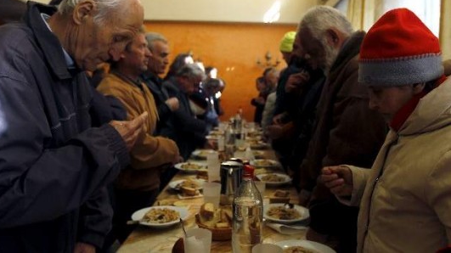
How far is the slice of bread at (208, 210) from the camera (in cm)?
157.4
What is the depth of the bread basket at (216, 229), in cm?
148.5
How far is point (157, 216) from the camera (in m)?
1.73
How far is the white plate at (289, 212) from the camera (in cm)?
177.9
